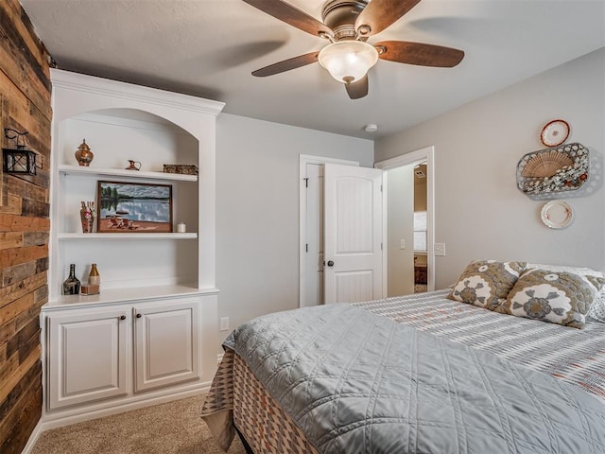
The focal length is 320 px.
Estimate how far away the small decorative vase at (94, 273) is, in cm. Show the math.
Edges: (94, 263), (94, 285)
True span ≈ 16.7 cm
Apparent span = 285 − 263 = 22 px
Depth = focal length × true span ÷ apparent span = 320 × 16.7 ÷ 22 = 242.9 cm
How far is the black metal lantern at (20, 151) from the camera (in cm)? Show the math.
Edges: (16, 129), (16, 175)
True span ≈ 22.6 cm
Apparent span = 175 − 129 = 46 px
Depth = focal length × true span ÷ apparent span = 320 × 22.6 ÷ 46 = 157.2 cm
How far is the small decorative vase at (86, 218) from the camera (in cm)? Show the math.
Edges: (85, 206), (89, 233)
True span ≈ 20.8 cm
Apparent span = √((89 − 85)² + (233 − 206)²) = 27 px
Depth = focal length × true span ÷ apparent span = 320 × 20.8 ÷ 27 = 246.5 cm
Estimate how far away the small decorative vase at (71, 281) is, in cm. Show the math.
Edges: (71, 263), (71, 295)
True span ≈ 23.7 cm
Apparent span = 295 − 263 = 32 px
Depth = focal length × true span ÷ apparent span = 320 × 23.7 ÷ 32 = 237.0 cm
